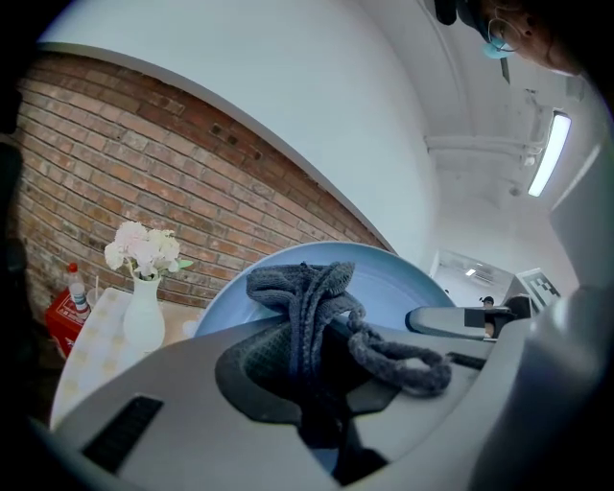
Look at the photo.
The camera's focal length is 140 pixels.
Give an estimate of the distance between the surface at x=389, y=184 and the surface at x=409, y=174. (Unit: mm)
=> Approx. 384 mm
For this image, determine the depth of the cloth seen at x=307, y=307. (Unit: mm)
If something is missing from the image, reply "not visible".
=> Approx. 90 mm
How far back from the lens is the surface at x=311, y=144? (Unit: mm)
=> Approx. 516 mm
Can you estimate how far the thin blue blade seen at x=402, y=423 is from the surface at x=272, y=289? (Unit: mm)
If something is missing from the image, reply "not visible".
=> not visible
